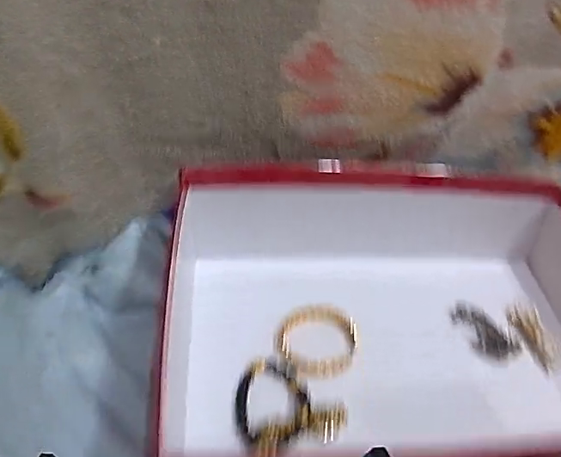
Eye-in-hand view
The actual distance between pixel (223, 52) and pixel (203, 447) is close to 268 millimeters.
Seen from the camera, pixel (416, 385) lies at a depth of 348 millimeters.
Pixel (311, 2) has a depth from the camera of 350 millimeters.
